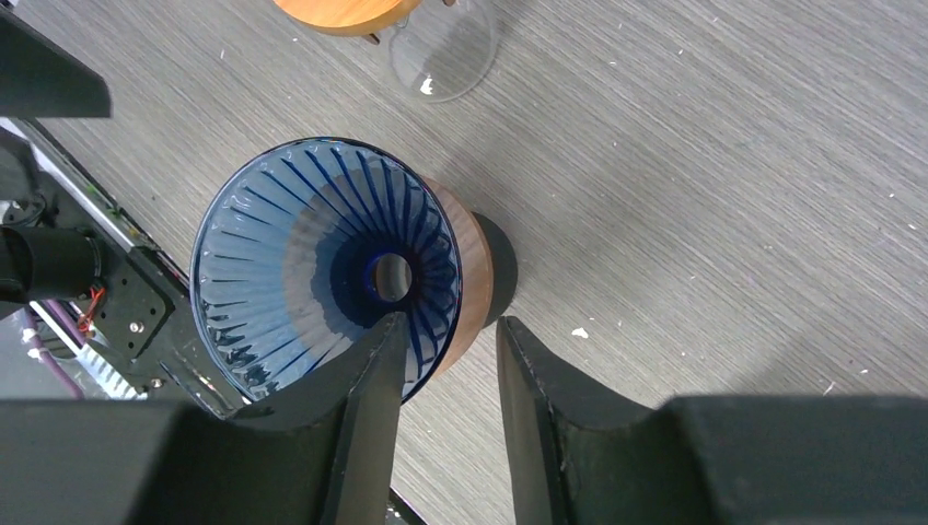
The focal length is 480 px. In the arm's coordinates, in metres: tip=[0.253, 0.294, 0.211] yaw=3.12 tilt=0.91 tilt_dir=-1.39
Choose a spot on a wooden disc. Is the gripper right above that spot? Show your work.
Wooden disc: pixel (349, 24)
Where the gripper would land: (521, 297)
Gap right in the image ≈ -0.058 m
Gap up in the image ≈ 0.127 m
Image right, in the arm's axes = (cos(yaw), sin(yaw)) = (cos(3.12), sin(3.12)) = (-1.000, 0.022)
Image up, in the arm's axes = (-sin(yaw), cos(yaw)) = (-0.022, -1.000)
Move = gap right × image right + gap up × image up = -0.058 × (-1.000, 0.022) + 0.127 × (-0.022, -1.000) = (0.055, -0.128) m
Goal = tip + move = (0.253, 0.294) + (0.055, -0.128) = (0.308, 0.166) m
Length of the move = √(0.055² + (-0.128)²) = 0.139 m
Lined up (within 0.02 m)? 0.139 ≥ 0.02, so no
